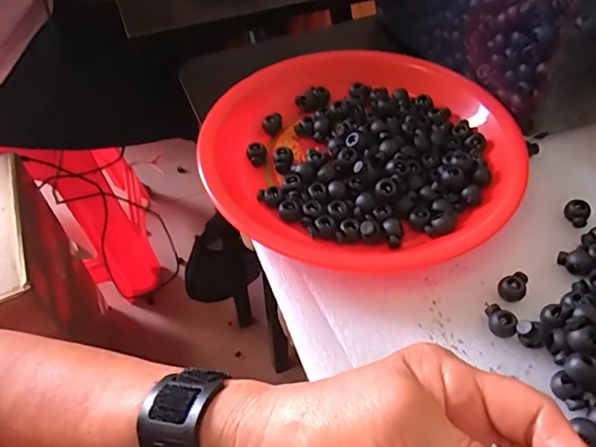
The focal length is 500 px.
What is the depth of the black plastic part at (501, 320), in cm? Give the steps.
Edges: (496, 303), (496, 336)
True size: about 1.9 cm
Size in the image = 336 - 303 = 33 px
Distance from the camera = focal length * true size / size in the image = 500 * 1.9 / 33 = 28.8 cm
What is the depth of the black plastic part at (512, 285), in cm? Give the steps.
Edges: (515, 272), (515, 302)
True size: about 1.8 cm
Size in the image = 302 - 272 = 30 px
Distance from the camera = focal length * true size / size in the image = 500 * 1.8 / 30 = 30.0 cm
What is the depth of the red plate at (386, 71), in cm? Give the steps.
Edges: (195, 160), (528, 160)
True size: about 25.3 cm
Size in the image = 528 - 195 = 333 px
Distance from the camera = focal length * true size / size in the image = 500 * 25.3 / 333 = 38.0 cm
